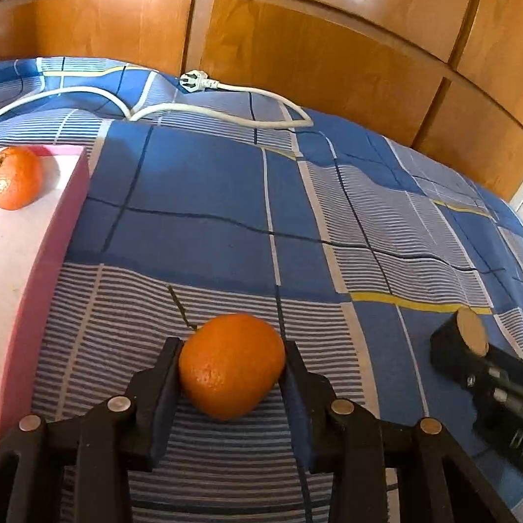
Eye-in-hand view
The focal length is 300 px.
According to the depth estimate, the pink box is 4.6 inches from the camera.
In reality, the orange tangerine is 1.3 inches wide.
